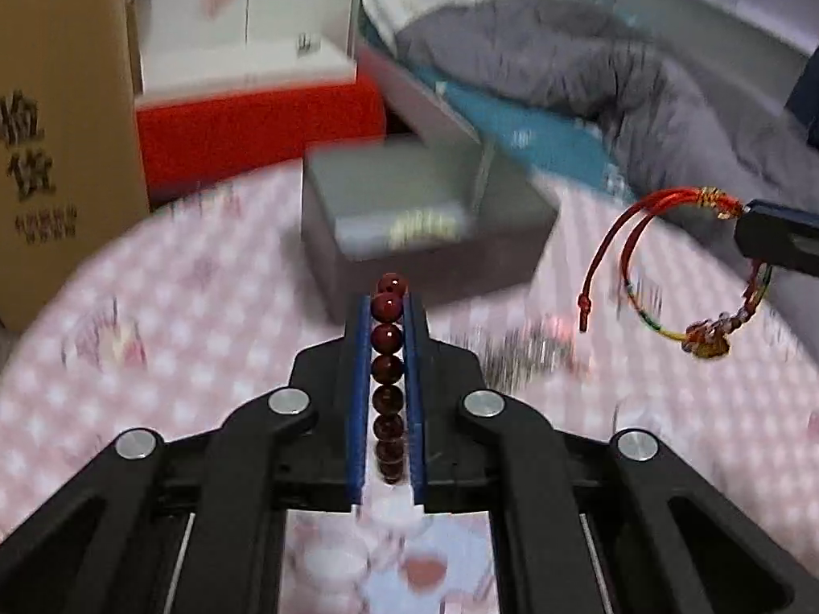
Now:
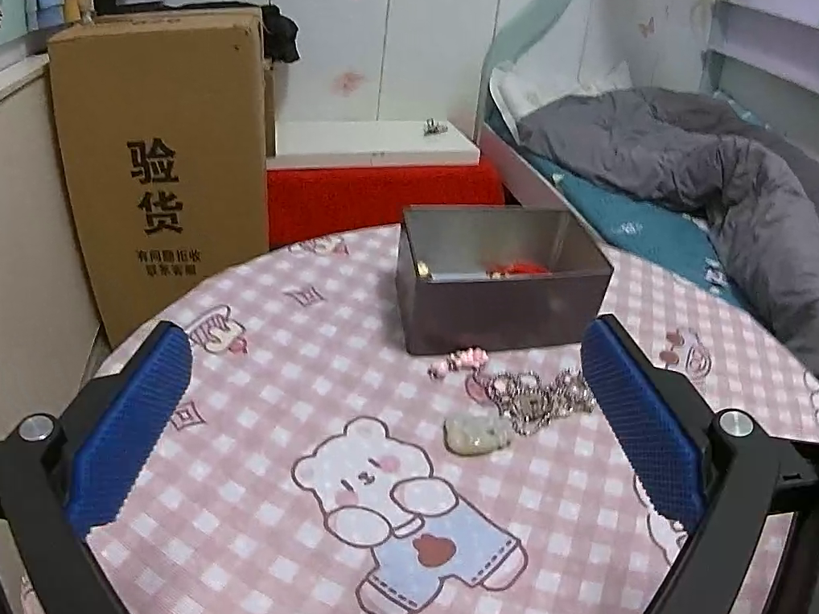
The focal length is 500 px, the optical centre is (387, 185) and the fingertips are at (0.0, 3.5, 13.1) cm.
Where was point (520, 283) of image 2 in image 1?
[458, 241]
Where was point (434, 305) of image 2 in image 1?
[360, 272]
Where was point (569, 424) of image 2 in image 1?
[533, 391]
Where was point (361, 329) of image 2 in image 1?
[274, 305]
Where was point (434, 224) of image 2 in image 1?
[345, 177]
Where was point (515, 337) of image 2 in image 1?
[454, 291]
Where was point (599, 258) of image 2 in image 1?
[536, 200]
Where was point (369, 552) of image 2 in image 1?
[352, 594]
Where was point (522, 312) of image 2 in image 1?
[461, 266]
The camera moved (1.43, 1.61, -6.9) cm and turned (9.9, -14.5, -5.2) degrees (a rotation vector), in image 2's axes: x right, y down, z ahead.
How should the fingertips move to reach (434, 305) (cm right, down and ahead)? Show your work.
Same point in image 1: (360, 272)
Lens distortion: small
With the camera's turn undone = (360, 272) rotated by (-9.9, 14.5, 5.2) degrees = (477, 370)
Parallax in y = 370 − 305 = 65 px
Pixels from centre = 370 − 185 = 185 px
Depth = (focal length × move down − pixels from centre × move ahead) ÷ parallax = (500 × 1.61 − 185 × (-6.9)) ÷ 65 = (805 − (-1276.5)) ÷ 65 = 2081.5 ÷ 65 = 32.0 cm
Right of the camera ≈ 3.0 cm
Down from the camera ≈ 7.9 cm
Offset = (right, down, depth) − fingertips = (3.0, 7.9, 32.0) − (0.0, 3.5, 13.1) = (3.0, 4.4, 18.9) cm
Between the fingers? no
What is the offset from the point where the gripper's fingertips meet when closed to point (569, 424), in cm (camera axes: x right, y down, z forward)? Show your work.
Same point in image 1: (533, 391)
Lens distortion: too large to triangulate
Depth by eye ≈ 28.0 cm
Right of the camera ≈ 11.7 cm
Down from the camera ≈ 15.5 cm
Offset = (right, down, depth) − fingertips = (11.7, 15.5, 28.0) − (0.0, 3.5, 13.1) = (11.7, 12.0, 14.9) cm
Between the fingers? no
